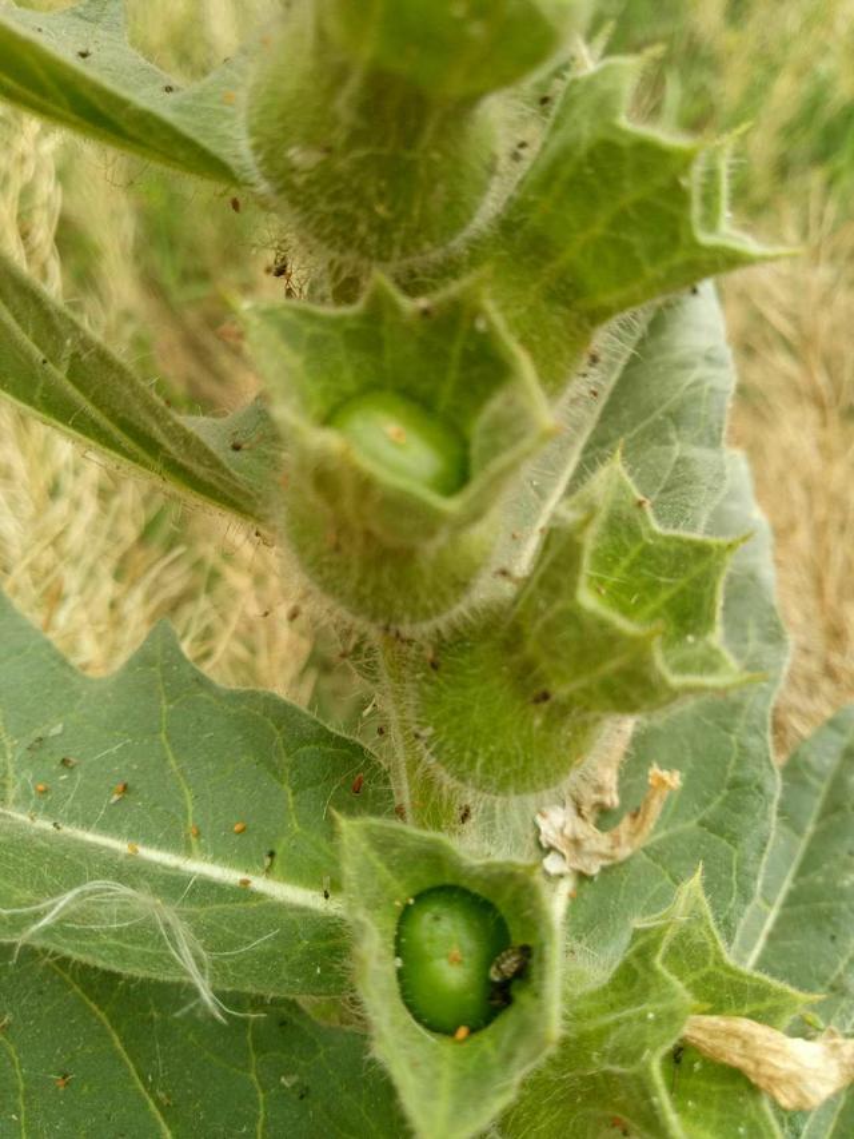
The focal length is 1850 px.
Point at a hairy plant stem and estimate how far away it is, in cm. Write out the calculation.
Location: (404, 744)
Endpoints: (383, 634), (427, 829)
Size in the image = sqrt((427 - 383)**2 + (829 - 634)**2) = 200 px
Physical size ~ 1.5 cm
Depth = focal length * physical size / size in the image = 1850 * 1.5 / 200 = 13.9 cm
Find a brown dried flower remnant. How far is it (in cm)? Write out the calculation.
Location: (597, 843)
Endpoints: (543, 860), (679, 784)
Size in the image = sqrt((679 - 543)**2 + (860 - 784)**2) = 156 px
Physical size ~ 1.4 cm
Depth = focal length * physical size / size in the image = 1850 * 1.4 / 156 = 16.6 cm
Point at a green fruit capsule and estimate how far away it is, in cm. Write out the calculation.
Location: (450, 959)
Endpoints: (450, 885), (450, 1035)
Size in the image = 1035 - 885 = 150 px
Physical size ~ 1.0 cm
Depth = focal length * physical size / size in the image = 1850 * 1.0 / 150 = 12.3 cm
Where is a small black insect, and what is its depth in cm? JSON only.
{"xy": [507, 972], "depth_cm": 12.5}
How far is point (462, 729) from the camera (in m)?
0.131
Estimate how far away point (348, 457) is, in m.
0.108
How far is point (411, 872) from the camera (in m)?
0.126
